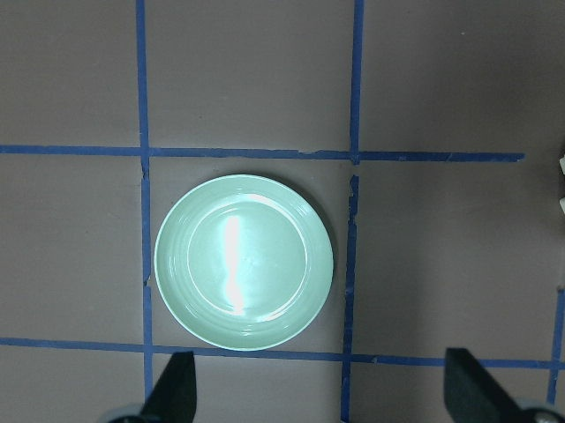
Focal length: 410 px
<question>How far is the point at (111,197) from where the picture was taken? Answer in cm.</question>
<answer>Approximately 48.7 cm.</answer>
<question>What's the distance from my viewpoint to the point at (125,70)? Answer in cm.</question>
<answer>Approximately 46.7 cm.</answer>
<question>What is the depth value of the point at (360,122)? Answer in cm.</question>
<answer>Approximately 46.0 cm.</answer>
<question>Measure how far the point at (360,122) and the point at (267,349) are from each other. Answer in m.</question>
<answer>Approximately 0.292 m.</answer>
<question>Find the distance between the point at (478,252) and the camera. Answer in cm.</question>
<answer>Approximately 47.1 cm.</answer>
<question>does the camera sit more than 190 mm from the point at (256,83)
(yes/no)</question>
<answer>Yes.</answer>
